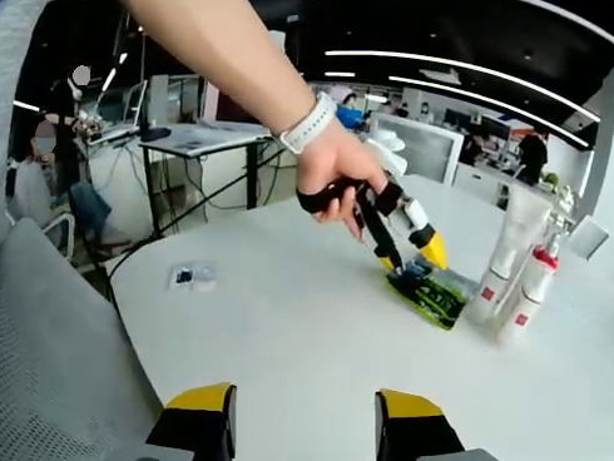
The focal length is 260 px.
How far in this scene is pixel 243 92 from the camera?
20.3 cm

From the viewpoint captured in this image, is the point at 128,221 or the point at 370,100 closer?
the point at 128,221

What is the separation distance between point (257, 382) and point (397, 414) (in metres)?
0.159

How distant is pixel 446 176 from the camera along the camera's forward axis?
3.625ft

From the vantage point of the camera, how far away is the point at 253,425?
16.3 centimetres

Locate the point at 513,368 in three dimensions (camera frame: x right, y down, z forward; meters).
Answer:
(0.254, 0.156, 0.216)

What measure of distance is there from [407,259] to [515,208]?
0.203 m

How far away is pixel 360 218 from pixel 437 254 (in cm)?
10.5

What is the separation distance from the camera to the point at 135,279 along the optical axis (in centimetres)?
30.4

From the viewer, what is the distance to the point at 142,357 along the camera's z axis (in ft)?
0.661

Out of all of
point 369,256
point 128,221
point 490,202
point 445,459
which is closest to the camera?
point 445,459

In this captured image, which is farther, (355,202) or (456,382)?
(355,202)

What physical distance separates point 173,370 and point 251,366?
0.076 metres

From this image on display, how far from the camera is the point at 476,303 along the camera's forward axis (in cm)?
27.9

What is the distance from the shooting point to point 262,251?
0.394 metres

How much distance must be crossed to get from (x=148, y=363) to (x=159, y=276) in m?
0.145

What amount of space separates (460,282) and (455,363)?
6.96 inches

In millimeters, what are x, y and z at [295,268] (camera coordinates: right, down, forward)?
(-16, 53, 363)

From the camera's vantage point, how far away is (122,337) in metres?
0.226

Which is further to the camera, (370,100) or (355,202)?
(370,100)

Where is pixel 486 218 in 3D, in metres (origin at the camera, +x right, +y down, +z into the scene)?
(0.575, -0.059, 0.713)

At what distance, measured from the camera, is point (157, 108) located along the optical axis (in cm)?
417.3

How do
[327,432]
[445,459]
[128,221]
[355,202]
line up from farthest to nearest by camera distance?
[128,221] → [355,202] → [327,432] → [445,459]
